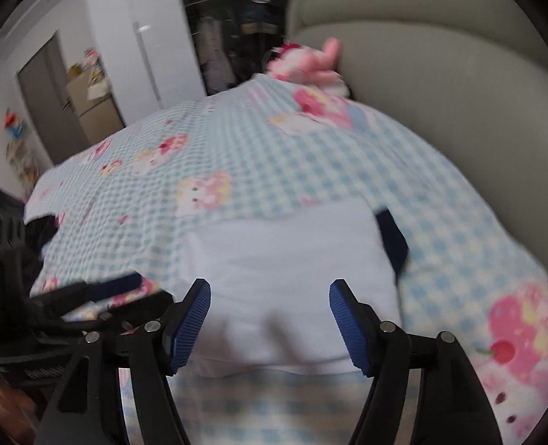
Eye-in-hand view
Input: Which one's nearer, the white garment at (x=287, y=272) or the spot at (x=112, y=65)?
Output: The white garment at (x=287, y=272).
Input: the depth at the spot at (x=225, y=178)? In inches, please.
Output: 16.7 in.
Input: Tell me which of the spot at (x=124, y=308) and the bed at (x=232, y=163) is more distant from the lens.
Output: The bed at (x=232, y=163).
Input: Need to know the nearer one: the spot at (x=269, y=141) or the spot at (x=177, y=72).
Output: The spot at (x=269, y=141).
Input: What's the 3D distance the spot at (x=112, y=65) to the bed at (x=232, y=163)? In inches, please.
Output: 70.3 in.
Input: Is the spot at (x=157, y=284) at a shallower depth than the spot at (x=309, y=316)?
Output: No.
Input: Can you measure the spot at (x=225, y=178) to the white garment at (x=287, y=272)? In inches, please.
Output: 11.5 in.
